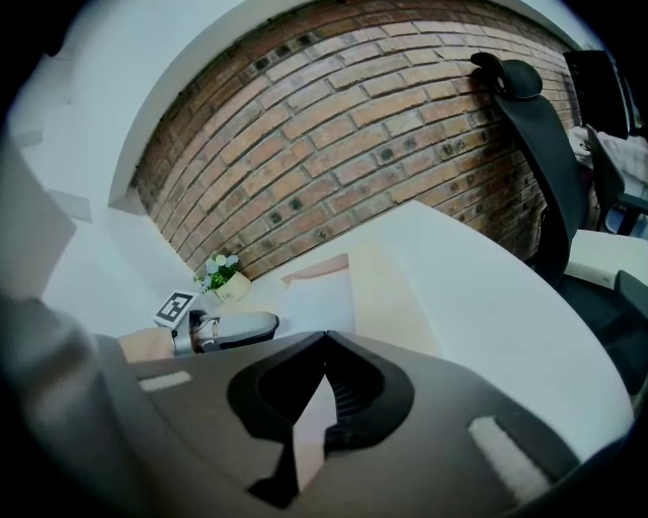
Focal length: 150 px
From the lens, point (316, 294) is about 29 cm away.
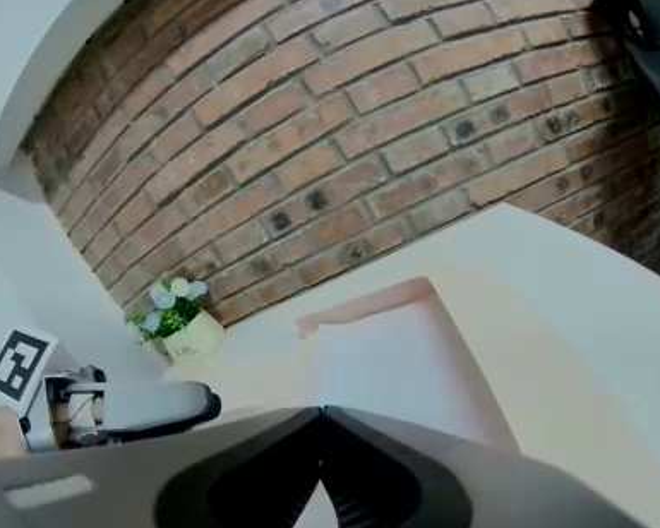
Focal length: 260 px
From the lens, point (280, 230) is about 48 cm away.
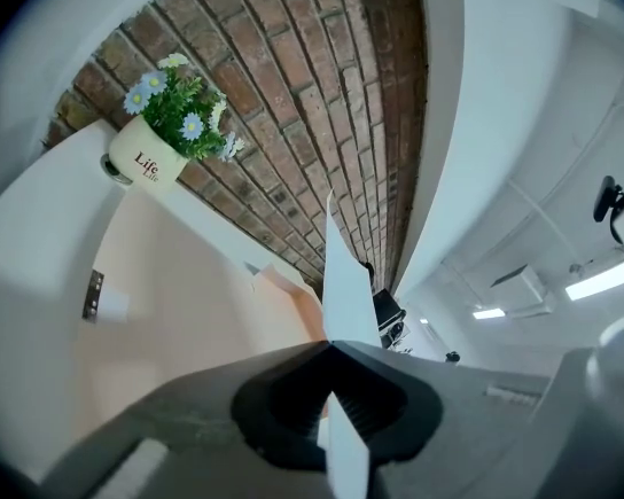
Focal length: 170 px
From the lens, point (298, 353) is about 9 cm away.
